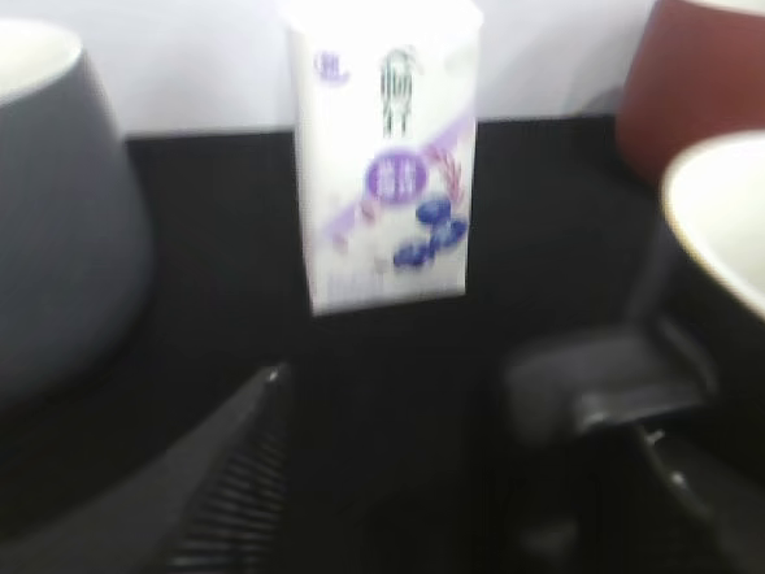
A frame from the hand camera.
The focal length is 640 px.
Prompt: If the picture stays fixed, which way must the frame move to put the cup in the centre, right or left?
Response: left

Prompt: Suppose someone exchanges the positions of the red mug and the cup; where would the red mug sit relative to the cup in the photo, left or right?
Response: left

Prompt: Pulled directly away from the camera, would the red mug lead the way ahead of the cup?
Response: yes

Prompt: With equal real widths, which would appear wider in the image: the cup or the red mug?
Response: the cup

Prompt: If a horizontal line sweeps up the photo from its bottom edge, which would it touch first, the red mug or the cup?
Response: the cup

